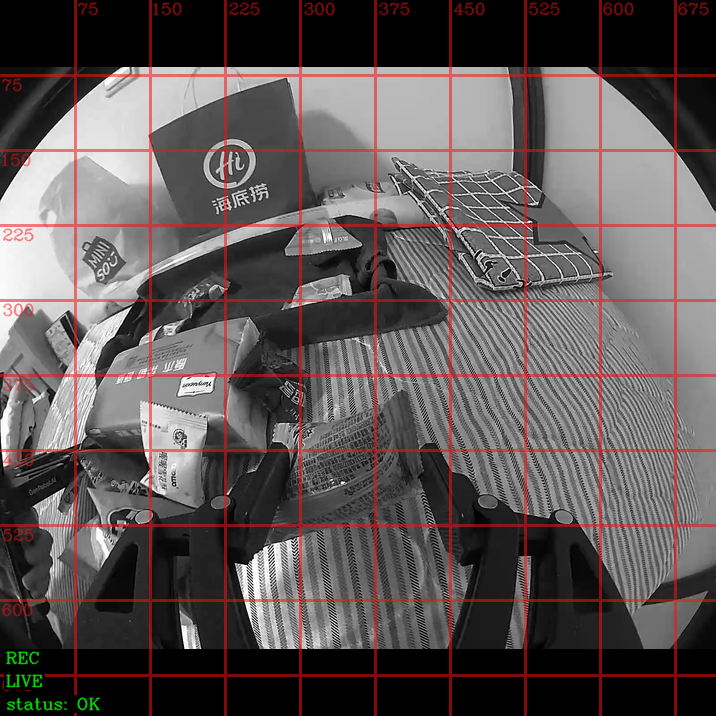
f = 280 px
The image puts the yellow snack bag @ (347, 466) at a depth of 0.099 m.
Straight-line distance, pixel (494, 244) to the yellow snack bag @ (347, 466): 0.293 m.
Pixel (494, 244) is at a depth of 0.256 m.
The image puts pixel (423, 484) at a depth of 0.099 m.
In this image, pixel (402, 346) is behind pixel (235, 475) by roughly 0.057 m.
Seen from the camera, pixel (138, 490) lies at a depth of 0.135 m.
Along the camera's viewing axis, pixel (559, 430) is 0.156 m out.
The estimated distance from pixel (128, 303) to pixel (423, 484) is 0.530 m.
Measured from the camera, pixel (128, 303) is 0.355 m away.
